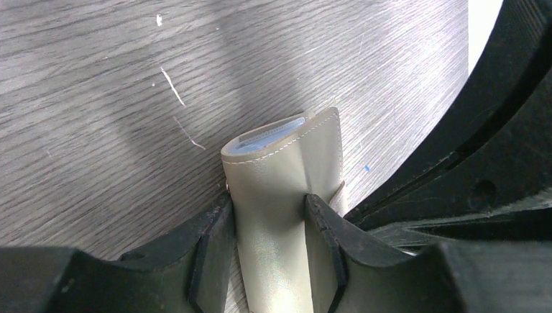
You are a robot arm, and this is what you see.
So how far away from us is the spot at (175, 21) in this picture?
12.3 cm
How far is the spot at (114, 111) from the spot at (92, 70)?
1.5 cm
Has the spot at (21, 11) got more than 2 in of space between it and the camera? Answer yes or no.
yes
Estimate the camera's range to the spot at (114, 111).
11.1 cm
